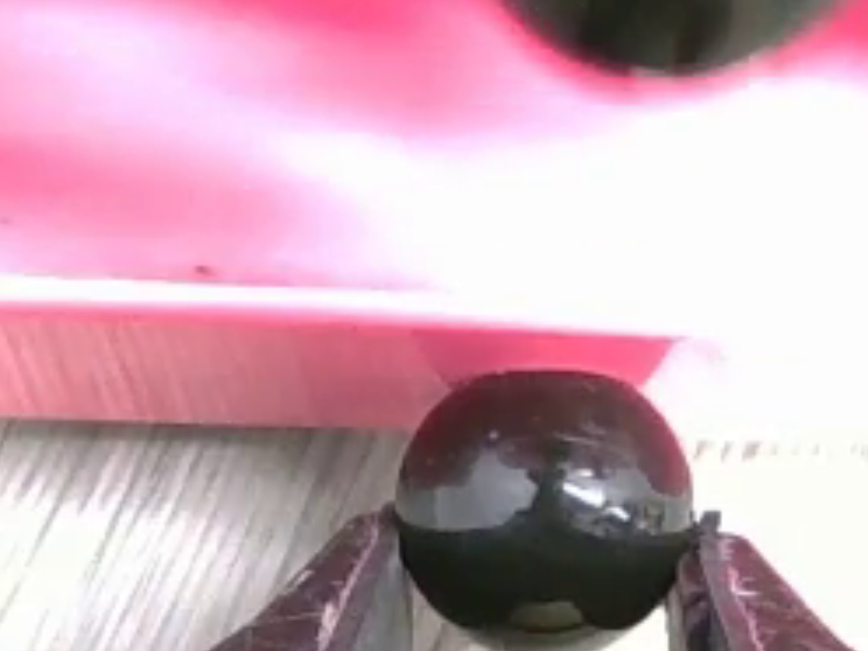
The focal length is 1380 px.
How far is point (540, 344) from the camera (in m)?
0.137
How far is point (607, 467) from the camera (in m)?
0.132
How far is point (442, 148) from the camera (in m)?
0.174
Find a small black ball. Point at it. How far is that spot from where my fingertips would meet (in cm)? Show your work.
Where the fingertips would meet: pixel (560, 577), depth ~ 14.9 cm
Small black ball: pixel (544, 502), depth ~ 13.0 cm
Forward = object depth - fingertip depth = 13.0 - 14.9 = -1.9 cm
Right of the fingertips ~ -0.1 cm
Down from the fingertips ~ -0.9 cm
Distance = sqrt(forward**2 + right**2 + down**2) = sqrt((-1.9)**2 + (-0.1)**2 + (-0.9)**2) = 2.1 cm
